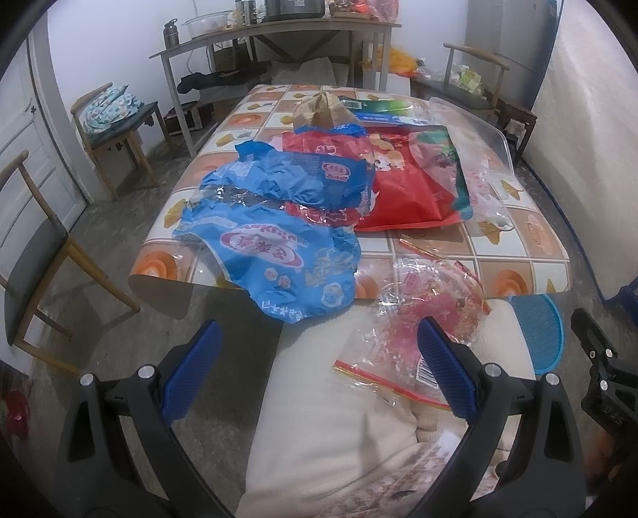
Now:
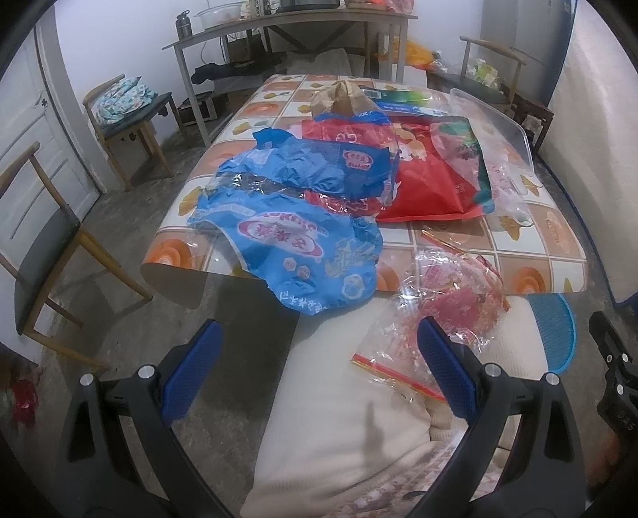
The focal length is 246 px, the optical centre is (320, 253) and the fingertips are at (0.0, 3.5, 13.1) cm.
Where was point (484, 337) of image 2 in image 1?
[465, 340]
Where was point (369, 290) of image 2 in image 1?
[348, 298]
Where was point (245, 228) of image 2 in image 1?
[227, 240]
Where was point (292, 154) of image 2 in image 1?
[272, 166]
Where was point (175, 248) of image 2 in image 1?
[161, 259]
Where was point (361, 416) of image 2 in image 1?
[345, 420]
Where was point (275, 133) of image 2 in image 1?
[256, 146]
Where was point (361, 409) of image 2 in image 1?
[345, 413]
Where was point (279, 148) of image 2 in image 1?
[261, 160]
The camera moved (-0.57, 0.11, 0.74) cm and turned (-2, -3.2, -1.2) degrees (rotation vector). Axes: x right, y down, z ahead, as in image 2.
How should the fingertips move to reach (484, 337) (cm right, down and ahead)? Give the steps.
Same point in image 1: (465, 340)
Lens distortion: too large to triangulate
Estimated depth ≈ 18.6 cm
Right of the camera ≈ 15.6 cm
Down from the camera ≈ 8.0 cm
From the fingertips = (right, down, depth) - fingertips = (15.6, 8.0, 18.6) - (0.0, 3.5, 13.1) = (15.6, 4.5, 5.5) cm
Would closing now pinch that exact spot? no
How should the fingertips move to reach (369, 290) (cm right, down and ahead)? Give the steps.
Same point in image 1: (348, 298)
Lens distortion: small
Corrected for the turn = (348, 298) rotated by (2, 3.2, 1.2) degrees = (361, 290)
Parallax in x = 361 - 369 = -8 px, too small to triangulate
Estimated depth ≈ 21.6 cm
Right of the camera ≈ 4.4 cm
Down from the camera ≈ 3.4 cm
From the fingertips = (right, down, depth) - fingertips = (4.4, 3.4, 21.6) - (0.0, 3.5, 13.1) = (4.4, -0.1, 8.5) cm
Would closing now pinch that exact spot? no
